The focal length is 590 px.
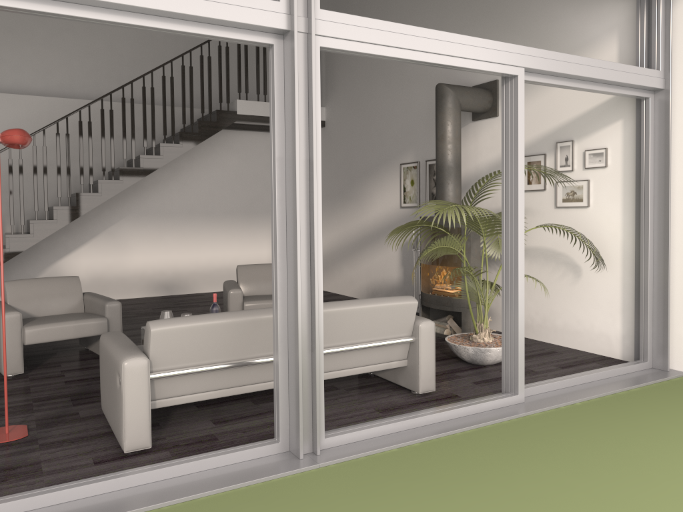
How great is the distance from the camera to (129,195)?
29.8ft

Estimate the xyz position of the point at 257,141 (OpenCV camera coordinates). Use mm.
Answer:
(-1429, -1563, 10092)

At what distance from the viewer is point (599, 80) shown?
4.24 metres

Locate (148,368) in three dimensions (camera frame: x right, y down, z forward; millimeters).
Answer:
(-1037, 726, 3173)

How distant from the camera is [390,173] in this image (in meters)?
8.03

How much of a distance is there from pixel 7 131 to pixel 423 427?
9.62 ft

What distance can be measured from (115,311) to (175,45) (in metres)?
6.58

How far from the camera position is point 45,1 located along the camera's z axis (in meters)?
2.53

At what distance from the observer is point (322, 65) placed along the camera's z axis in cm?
964

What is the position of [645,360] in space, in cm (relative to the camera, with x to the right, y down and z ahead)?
(243, 102, 472)

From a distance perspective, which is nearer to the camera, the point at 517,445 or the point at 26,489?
the point at 26,489

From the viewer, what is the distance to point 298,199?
3003mm

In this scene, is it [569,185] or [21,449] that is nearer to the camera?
[21,449]

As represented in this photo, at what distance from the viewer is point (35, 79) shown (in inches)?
366

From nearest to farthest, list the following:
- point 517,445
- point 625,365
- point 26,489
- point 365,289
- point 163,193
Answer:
point 26,489
point 517,445
point 625,365
point 365,289
point 163,193

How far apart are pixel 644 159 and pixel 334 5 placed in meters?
5.99

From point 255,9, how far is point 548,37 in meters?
3.73

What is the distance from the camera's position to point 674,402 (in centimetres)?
395

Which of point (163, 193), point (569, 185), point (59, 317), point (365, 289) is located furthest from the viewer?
point (163, 193)

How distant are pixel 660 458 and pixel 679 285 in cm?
199

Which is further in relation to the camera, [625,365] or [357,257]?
[357,257]

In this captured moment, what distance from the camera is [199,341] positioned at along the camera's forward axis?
11.0 ft

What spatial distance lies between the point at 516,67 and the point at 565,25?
6.93ft
